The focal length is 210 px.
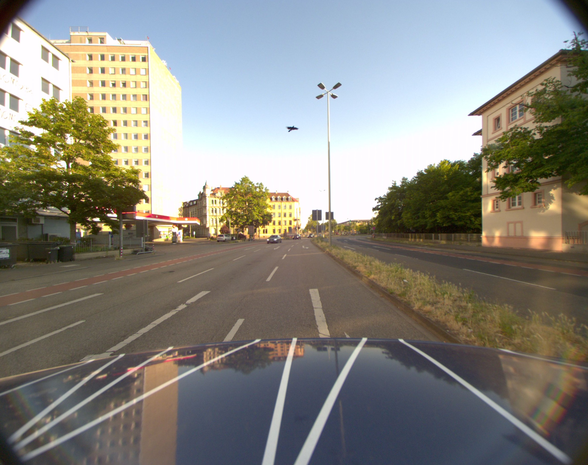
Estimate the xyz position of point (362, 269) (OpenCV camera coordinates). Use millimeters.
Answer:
(2579, 1313, 7929)

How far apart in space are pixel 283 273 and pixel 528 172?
16.8 m

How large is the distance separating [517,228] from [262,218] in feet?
143

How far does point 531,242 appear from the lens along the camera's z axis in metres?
15.3

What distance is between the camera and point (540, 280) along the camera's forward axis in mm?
6880

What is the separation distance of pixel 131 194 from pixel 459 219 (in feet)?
107

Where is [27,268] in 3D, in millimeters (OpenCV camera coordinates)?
(-14918, 1882, 11520)

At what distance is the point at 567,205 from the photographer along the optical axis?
13555 mm

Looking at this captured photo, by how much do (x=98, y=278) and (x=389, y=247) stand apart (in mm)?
22772

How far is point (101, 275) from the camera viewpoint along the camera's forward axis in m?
9.67

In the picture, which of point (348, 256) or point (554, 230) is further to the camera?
point (554, 230)

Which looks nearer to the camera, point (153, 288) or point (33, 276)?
point (153, 288)

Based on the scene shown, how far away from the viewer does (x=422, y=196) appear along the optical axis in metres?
27.4

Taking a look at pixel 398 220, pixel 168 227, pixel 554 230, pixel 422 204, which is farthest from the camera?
pixel 168 227

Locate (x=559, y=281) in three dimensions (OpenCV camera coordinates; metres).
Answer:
(8.60, 1.53, 6.72)

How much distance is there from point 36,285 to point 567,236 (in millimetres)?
28580

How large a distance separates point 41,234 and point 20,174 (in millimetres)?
9090

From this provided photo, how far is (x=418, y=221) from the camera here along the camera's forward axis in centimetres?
2821

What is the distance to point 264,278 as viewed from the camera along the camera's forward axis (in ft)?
25.6

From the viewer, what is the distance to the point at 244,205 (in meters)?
60.5

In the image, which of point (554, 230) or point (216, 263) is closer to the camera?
point (216, 263)

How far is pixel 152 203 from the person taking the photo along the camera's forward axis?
146 feet

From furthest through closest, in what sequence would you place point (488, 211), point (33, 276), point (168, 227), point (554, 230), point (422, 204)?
point (168, 227) → point (422, 204) → point (488, 211) → point (554, 230) → point (33, 276)
